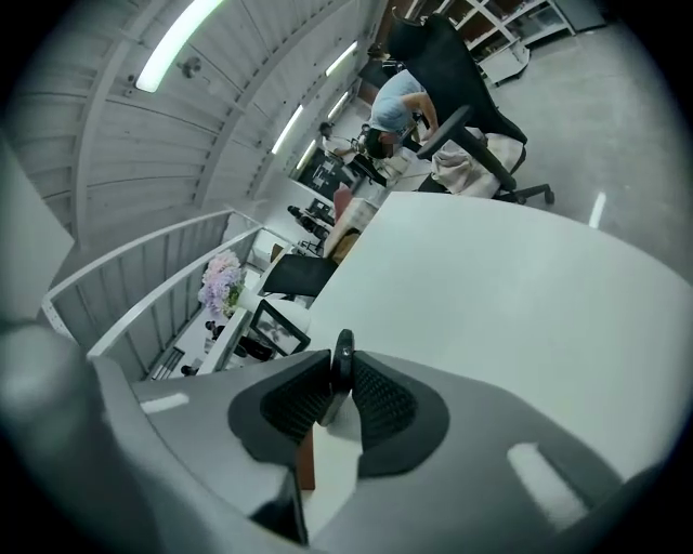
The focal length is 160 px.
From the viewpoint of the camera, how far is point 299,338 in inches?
14.31

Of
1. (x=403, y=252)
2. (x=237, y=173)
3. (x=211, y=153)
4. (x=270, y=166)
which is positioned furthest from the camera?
(x=270, y=166)

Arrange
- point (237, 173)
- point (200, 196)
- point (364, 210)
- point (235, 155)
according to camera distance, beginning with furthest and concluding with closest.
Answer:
point (237, 173) > point (235, 155) > point (200, 196) > point (364, 210)

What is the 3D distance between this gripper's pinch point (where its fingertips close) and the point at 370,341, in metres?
0.090

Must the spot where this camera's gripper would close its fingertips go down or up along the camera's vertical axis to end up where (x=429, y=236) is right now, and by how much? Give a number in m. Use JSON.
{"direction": "up", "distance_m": 0.095}

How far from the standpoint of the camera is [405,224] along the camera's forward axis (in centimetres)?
24.3

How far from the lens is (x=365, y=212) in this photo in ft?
4.144

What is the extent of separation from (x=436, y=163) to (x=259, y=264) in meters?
2.201

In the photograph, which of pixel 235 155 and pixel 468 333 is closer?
pixel 468 333

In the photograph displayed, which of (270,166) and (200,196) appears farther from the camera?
(270,166)

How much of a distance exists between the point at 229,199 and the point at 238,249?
8.553 feet

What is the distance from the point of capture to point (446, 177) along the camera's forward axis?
57.9cm

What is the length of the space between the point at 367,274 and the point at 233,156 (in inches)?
141.85

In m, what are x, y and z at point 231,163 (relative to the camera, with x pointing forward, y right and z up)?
(2.403, -2.126, 2.036)

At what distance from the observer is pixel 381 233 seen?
31.2 centimetres

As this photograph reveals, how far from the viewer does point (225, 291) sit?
0.324 m

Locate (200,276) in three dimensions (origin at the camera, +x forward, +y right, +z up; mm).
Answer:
(985, -1055, -37)

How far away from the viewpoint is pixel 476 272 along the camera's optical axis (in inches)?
4.19

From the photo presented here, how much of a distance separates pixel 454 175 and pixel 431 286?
679 mm

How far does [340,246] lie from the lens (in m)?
1.378

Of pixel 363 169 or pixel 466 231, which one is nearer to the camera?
pixel 466 231

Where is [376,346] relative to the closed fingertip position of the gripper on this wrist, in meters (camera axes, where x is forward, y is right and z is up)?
(0.064, 0.043, -0.031)

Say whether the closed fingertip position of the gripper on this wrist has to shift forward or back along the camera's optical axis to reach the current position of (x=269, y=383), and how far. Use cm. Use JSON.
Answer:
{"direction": "back", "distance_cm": 5.1}

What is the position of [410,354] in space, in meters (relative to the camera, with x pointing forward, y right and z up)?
(0.127, 0.058, -0.072)

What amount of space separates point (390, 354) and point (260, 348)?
4.126 m

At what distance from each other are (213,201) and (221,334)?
125.51 inches

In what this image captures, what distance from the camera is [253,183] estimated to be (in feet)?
12.191
